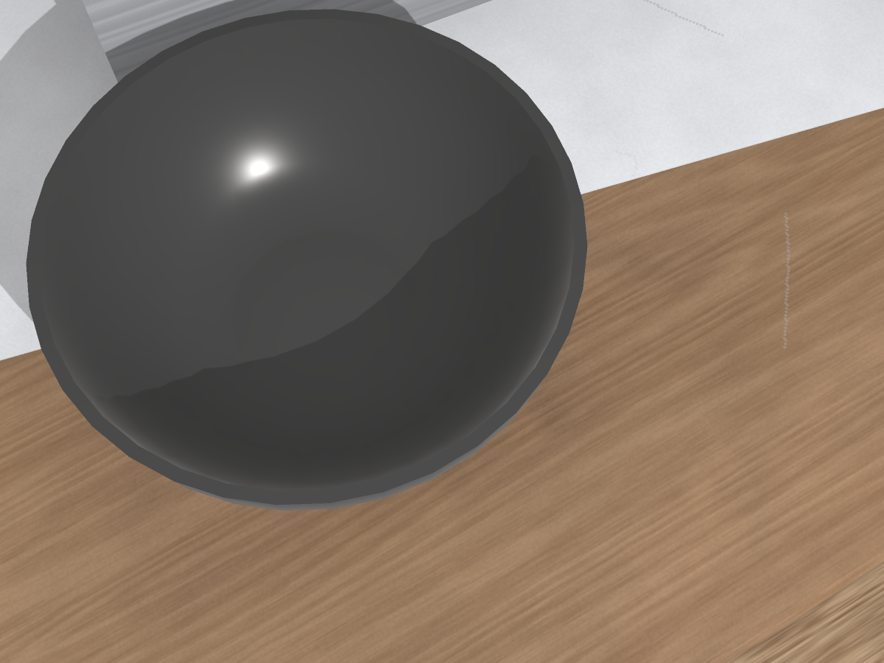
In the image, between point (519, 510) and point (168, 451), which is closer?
point (168, 451)

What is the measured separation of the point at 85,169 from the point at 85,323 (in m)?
0.04

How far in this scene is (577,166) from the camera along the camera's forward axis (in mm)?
326

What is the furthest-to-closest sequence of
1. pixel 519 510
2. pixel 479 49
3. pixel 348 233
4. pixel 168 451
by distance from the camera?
pixel 479 49, pixel 348 233, pixel 519 510, pixel 168 451

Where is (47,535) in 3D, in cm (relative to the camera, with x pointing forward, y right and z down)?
(28.5, -9.7, 5.0)

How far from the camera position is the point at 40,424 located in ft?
0.97

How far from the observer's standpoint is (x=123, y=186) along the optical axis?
29.1 centimetres

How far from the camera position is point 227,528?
0.28 meters

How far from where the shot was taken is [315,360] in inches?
11.74

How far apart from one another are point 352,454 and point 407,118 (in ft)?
0.29

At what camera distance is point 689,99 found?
0.34m

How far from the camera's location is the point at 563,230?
27.2cm

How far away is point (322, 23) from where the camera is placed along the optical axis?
0.29 metres

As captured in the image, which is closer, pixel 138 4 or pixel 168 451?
pixel 168 451

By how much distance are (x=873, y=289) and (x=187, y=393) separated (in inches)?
7.17

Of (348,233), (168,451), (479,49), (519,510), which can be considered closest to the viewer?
(168,451)

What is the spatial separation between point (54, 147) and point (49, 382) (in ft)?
0.24

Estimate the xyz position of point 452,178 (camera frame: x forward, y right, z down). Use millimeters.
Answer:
(306, 3, -40)

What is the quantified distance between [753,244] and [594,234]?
0.141 feet

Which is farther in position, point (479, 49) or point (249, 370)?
point (479, 49)

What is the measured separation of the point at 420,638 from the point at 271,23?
15.4 centimetres

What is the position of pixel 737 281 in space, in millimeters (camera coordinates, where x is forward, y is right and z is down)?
(312, 79, -13)

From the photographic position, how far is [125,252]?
0.961 feet
